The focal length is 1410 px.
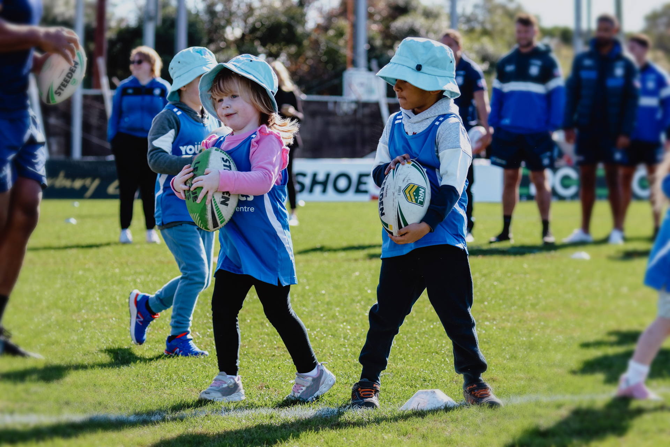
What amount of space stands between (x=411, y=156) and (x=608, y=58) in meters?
1.15

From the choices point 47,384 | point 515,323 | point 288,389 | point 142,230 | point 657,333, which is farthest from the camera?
point 142,230

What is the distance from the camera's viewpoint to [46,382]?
4289mm

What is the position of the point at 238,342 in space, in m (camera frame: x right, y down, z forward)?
(-0.48, 0.58, 6.91)

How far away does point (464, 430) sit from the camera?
224 inches

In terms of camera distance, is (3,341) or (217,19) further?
(217,19)

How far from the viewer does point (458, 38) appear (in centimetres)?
1644

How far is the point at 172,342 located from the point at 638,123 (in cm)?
483

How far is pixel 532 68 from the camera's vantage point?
16.7 meters

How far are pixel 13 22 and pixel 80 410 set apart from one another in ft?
4.97

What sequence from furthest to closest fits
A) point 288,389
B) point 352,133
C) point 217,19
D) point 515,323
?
point 217,19 > point 352,133 > point 515,323 > point 288,389

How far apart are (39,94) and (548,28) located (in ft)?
12.7

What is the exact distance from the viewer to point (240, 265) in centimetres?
671

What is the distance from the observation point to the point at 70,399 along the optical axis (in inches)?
180

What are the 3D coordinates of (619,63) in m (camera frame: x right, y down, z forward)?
(1.16, -0.65, 5.73)

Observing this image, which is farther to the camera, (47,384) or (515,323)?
(515,323)

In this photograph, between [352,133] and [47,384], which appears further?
[352,133]

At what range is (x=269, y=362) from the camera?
815 cm

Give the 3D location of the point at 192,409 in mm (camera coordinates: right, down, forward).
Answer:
(-647, 846, 6398)

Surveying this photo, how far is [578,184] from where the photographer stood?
34.1 meters

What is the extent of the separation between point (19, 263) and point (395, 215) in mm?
2679

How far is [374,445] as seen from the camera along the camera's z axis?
5617mm

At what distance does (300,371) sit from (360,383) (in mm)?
363
